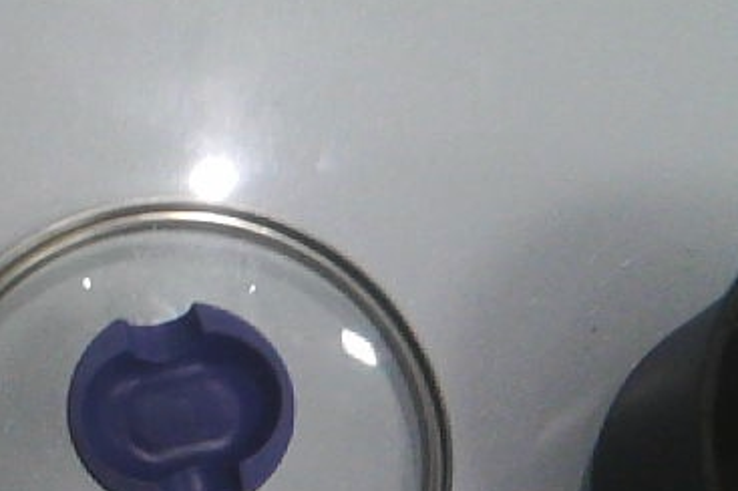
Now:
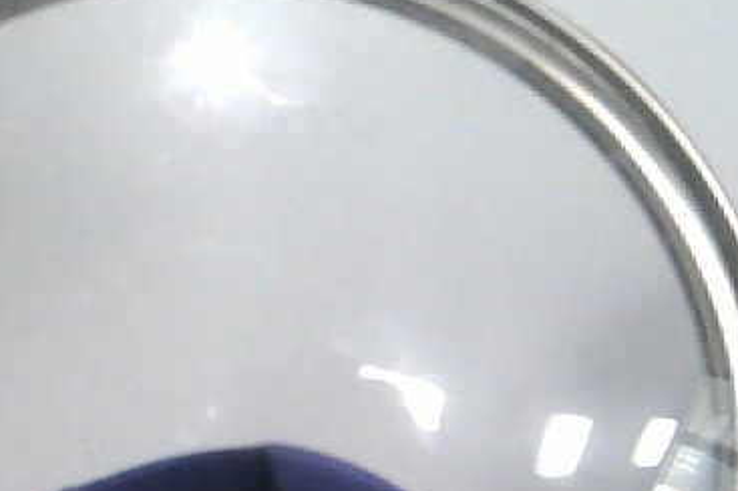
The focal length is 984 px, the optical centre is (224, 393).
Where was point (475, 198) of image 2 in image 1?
[422, 139]
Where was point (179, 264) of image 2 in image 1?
[192, 173]
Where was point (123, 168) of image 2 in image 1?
[152, 104]
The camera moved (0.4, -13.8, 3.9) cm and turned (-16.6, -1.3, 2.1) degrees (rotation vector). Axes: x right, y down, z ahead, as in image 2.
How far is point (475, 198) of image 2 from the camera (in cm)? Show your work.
Same point in image 1: (422, 139)
Lens distortion: small
Corrected for the turn = (422, 139) rotated by (16.6, 1.3, -2.1) degrees = (457, -211)
Disparity in y = -211 - 198 = -409 px
Pixels from centre = -211 - 393 = -604 px
Depth = (focal length × move down - pixels from centre × move ahead) / disparity = (984 × (-13.8) - (-604) × 3.9) / (-409) = (-13579.2 - (-2355.6)) / (-409) = -11223.6 / (-409) = 27.4 cm
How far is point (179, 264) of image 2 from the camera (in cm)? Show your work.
Same point in image 1: (192, 173)
Lens distortion: small
Corrected for the turn = (192, 173) rotated by (16.6, 1.3, -2.1) degrees = (197, -156)
Disparity in y = -156 - 264 = -420 px
Pixels from centre = -156 - 393 = -549 px
Depth = (focal length × move down - pixels from centre × move ahead) / disparity = (984 × (-13.8) - (-549) × 3.9) / (-420) = (-13579.2 - (-2141.1)) / (-420) = -11438.1 / (-420) = 27.2 cm
